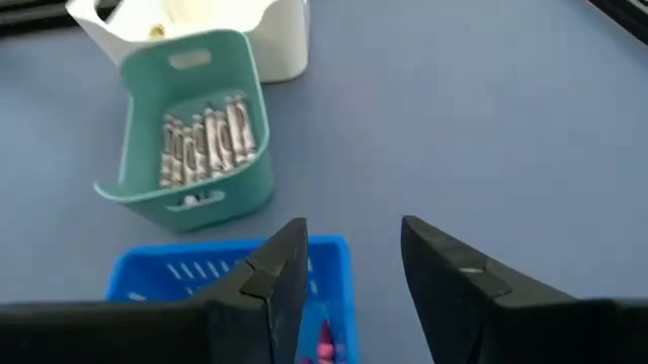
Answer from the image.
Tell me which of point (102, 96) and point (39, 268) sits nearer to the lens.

Point (39, 268)

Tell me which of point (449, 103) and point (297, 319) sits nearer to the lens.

Point (297, 319)

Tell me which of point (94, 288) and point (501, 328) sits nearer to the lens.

Point (501, 328)

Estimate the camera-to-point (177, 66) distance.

276 millimeters

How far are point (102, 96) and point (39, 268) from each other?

181 millimeters

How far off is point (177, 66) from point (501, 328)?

294 millimeters

